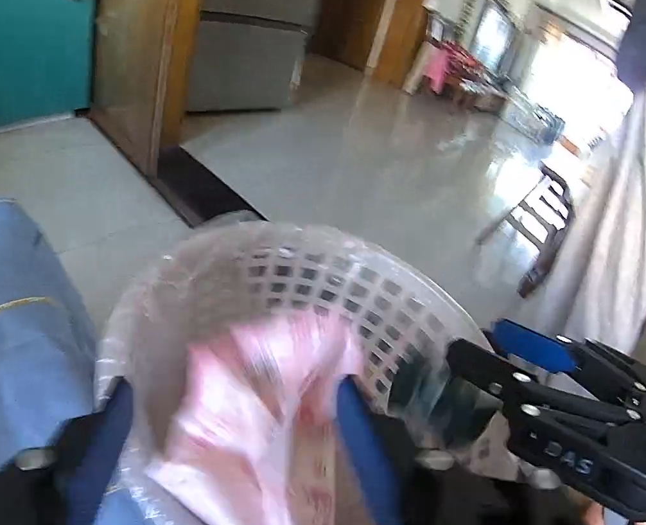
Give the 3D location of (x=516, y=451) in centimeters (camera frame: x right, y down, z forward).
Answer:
(8.2, 7.1, 13.1)

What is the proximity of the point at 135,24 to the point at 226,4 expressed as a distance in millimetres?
560

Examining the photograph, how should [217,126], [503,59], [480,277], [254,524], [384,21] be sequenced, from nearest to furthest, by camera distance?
[254,524] → [480,277] → [217,126] → [384,21] → [503,59]

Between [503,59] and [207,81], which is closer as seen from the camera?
[207,81]

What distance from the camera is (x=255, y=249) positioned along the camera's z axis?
309mm

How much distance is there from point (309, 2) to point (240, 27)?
0.44m

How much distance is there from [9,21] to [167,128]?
78.3 centimetres

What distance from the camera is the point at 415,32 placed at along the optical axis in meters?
3.56

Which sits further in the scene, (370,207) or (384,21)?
(384,21)

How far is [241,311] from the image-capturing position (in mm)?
338

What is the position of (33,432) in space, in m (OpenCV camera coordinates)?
(-0.163, 0.099, 0.167)

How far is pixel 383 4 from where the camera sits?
3.61 metres

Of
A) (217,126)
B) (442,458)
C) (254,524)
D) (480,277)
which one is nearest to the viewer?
(442,458)

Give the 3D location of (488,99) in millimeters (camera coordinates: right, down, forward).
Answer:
(2159, -2008, 4348)

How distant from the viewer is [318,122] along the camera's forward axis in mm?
2152

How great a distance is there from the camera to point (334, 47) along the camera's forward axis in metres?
4.19

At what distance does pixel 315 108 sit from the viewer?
2.35 meters

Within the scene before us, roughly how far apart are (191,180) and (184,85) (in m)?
0.35

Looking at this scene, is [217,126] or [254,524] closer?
[254,524]

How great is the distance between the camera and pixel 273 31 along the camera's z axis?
5.458ft

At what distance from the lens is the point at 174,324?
9.67 inches

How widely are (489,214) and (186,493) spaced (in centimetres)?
213.6

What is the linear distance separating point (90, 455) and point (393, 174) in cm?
193.2
